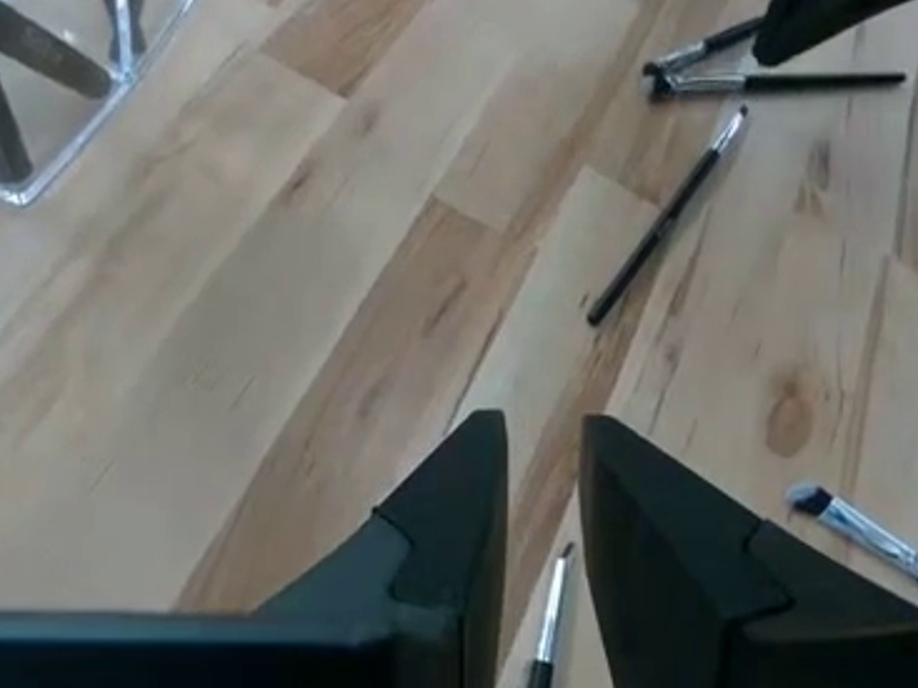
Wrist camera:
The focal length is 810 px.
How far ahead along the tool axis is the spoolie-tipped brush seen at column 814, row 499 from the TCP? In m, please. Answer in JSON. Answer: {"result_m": 0.141}
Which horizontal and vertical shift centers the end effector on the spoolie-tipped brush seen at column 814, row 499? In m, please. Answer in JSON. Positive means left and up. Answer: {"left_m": -0.102, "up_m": -0.098}
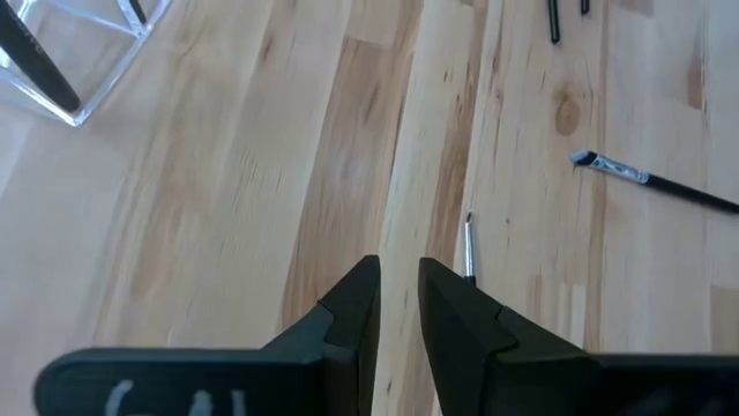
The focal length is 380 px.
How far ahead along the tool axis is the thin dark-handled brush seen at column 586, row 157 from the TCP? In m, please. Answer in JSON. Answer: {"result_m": 0.139}
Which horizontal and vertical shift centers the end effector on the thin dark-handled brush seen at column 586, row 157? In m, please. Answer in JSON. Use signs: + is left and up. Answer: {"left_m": -0.126, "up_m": 0.007}
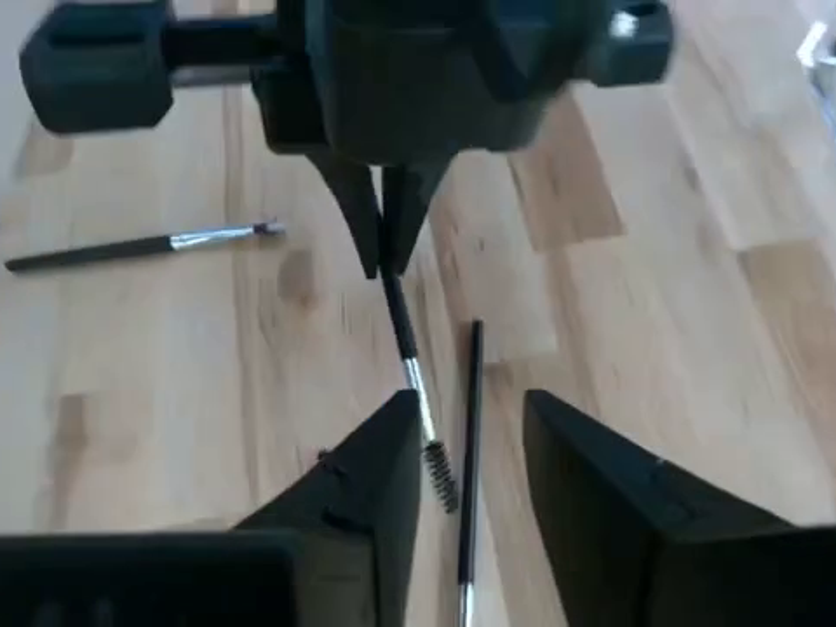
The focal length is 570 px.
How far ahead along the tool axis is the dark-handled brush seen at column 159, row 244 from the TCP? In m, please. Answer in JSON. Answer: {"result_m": 0.171}
